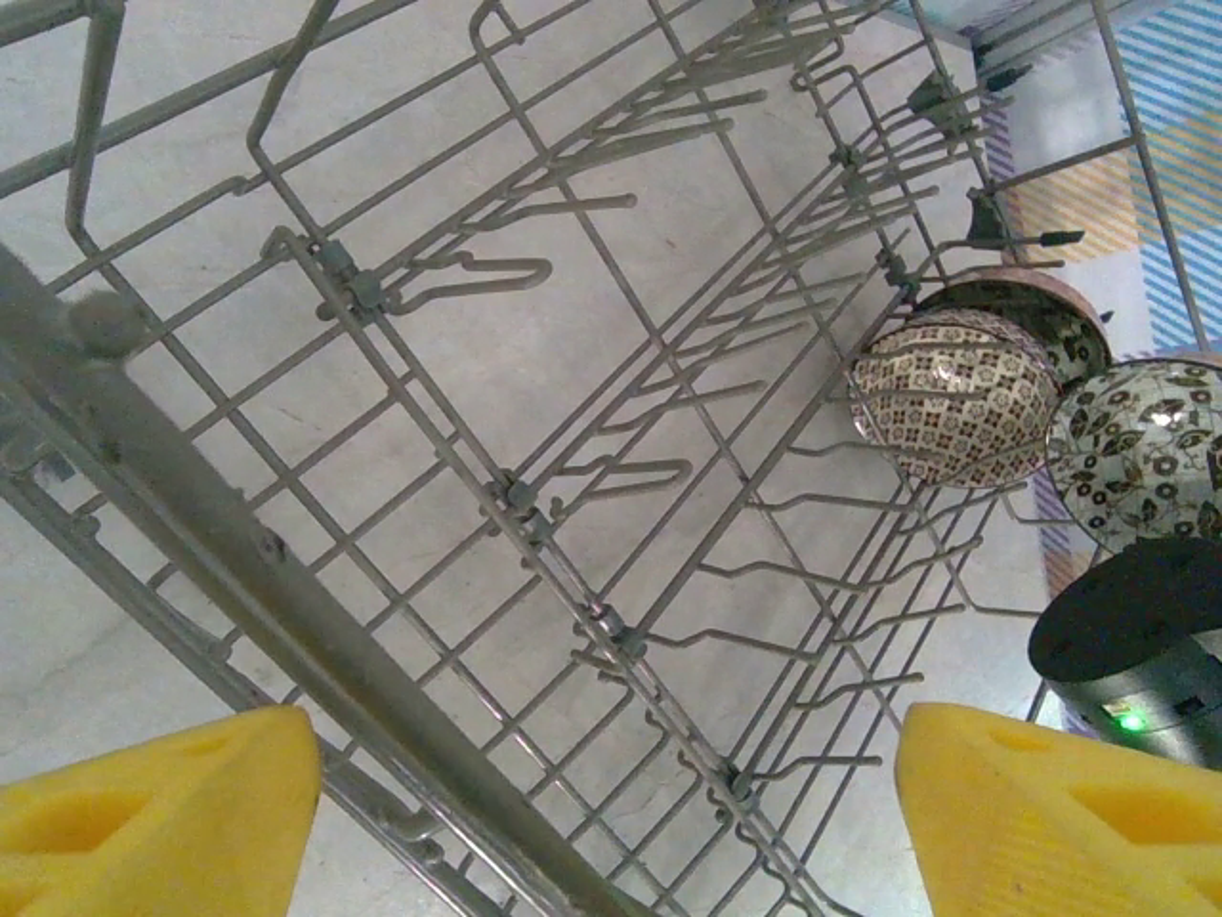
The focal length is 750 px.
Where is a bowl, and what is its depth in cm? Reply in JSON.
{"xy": [951, 396], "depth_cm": 39.1}
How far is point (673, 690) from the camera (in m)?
0.394
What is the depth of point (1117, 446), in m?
0.337
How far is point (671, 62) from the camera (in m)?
0.420
